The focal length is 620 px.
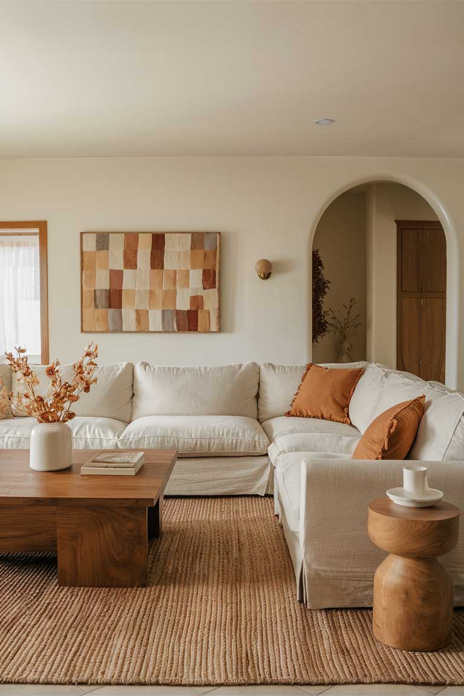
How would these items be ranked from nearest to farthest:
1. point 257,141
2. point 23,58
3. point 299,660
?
point 299,660, point 23,58, point 257,141

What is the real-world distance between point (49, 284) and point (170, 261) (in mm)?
1116

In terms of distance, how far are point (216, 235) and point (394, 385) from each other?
2.56 meters

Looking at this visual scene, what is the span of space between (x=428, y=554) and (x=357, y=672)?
44 centimetres

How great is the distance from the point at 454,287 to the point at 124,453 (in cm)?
367

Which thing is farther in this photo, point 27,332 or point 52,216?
point 27,332

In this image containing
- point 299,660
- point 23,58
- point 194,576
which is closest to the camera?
point 299,660

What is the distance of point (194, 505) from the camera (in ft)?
12.5

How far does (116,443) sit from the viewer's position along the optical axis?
12.8ft

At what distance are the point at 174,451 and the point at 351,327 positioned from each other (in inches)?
171

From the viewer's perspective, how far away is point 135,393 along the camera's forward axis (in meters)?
4.58

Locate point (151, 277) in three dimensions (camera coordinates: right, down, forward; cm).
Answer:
(-71, -62, 551)

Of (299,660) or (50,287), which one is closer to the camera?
(299,660)

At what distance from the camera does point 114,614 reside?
2.40 meters

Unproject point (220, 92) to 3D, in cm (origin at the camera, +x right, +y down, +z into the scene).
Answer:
(-7, -160, 390)

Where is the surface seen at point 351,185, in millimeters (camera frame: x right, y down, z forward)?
(1075, -1460, 5578)

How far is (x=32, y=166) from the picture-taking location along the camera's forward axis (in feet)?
18.1

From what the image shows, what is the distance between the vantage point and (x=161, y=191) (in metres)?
5.52

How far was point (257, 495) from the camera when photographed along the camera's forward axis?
398 centimetres

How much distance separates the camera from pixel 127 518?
8.55 ft

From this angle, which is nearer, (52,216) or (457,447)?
(457,447)

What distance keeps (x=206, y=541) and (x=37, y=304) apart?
180 inches

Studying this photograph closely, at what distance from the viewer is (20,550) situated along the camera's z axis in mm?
2734
